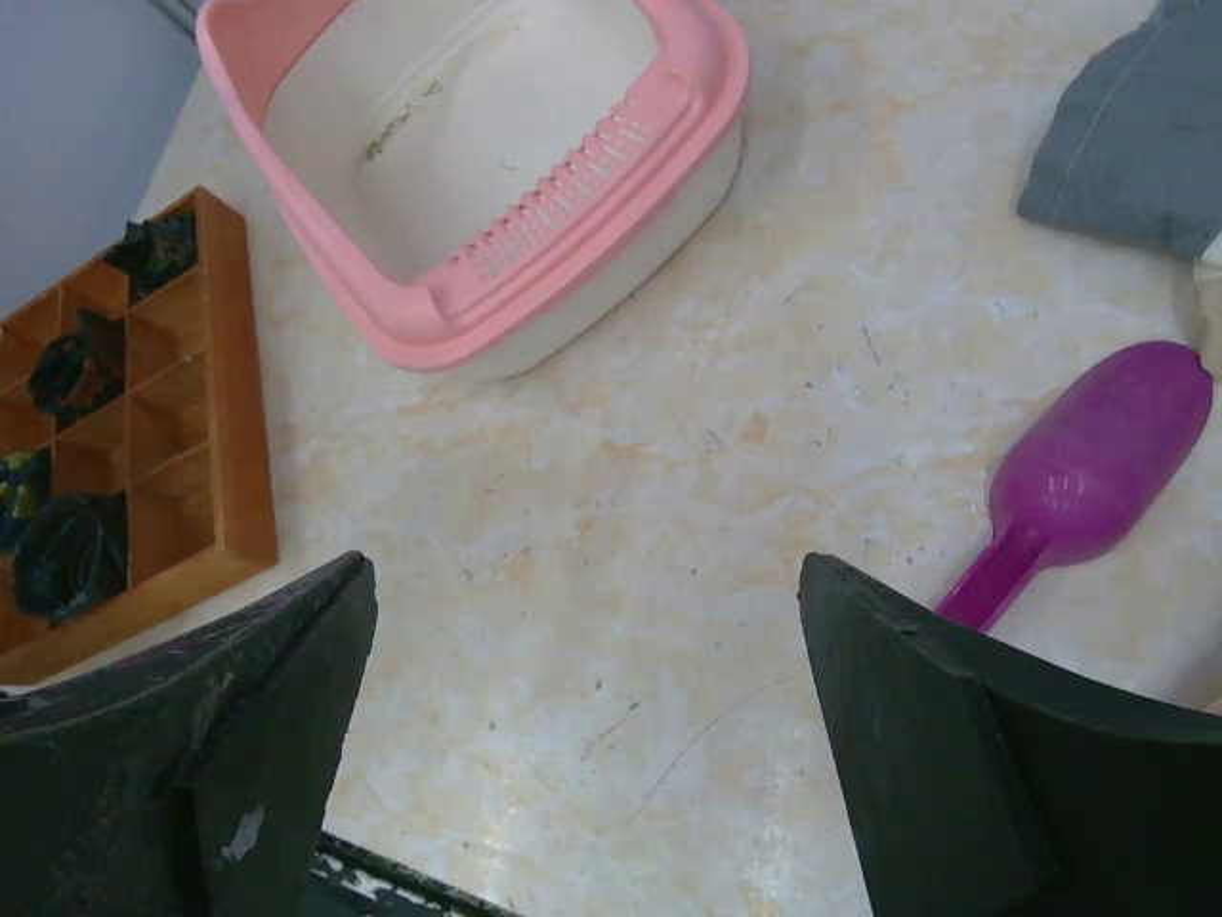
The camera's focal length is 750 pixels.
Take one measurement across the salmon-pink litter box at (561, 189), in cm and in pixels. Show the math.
True size: about 27.5 cm
Edges: (272, 189), (728, 189)
Size in pixels = 728 - 272 = 456 px
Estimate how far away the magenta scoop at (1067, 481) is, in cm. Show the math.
True size: about 5.7 cm
Edges: (1018, 439), (1125, 531)
Size in pixels = sqrt((1125 - 1018)^2 + (531 - 439)^2) = 141 px
Depth = focal length * true size / size in pixels = 750 * 5.7 / 141 = 30.3 cm
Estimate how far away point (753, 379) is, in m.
0.427
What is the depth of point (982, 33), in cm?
43.9
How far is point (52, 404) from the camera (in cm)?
58.5
